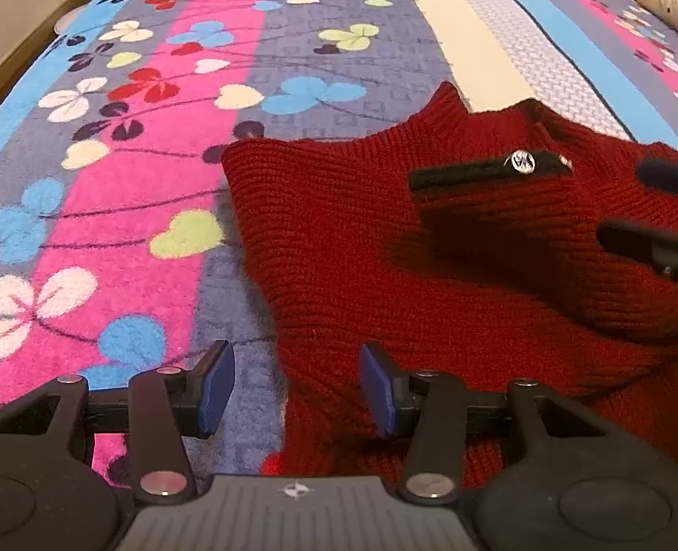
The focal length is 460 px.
Operator: the depth at point <209, 156>? Tell me briefly.
Robot: 302 millimeters.
Operator: Guess how far the black snap strip @ <489, 173> is from the lens. Tell me briefly.
Robot: Estimated at 197 millimeters.
Operator: Find the distance between the red sweater @ <434, 274> and the black snap strip @ <489, 173>. Tell me briefly.
Robot: I'd say 58 millimeters.
Operator: Seen from the camera, which is farther off, point <252, 372> or the bed @ <190, 91>? Tell me briefly.
Robot: The bed @ <190, 91> is further away.
Operator: Depth reading at point <223, 133>? Tell me briefly.
Robot: Estimated at 320 millimeters.
Operator: Estimate how far from the lens the red sweater @ <434, 274> is. Tell me briefly.
Robot: Looks like 226 millimeters.
Operator: What is the depth value of point <494, 361>? Tell me briefly.
Robot: It's roughly 194 millimeters from the lens.
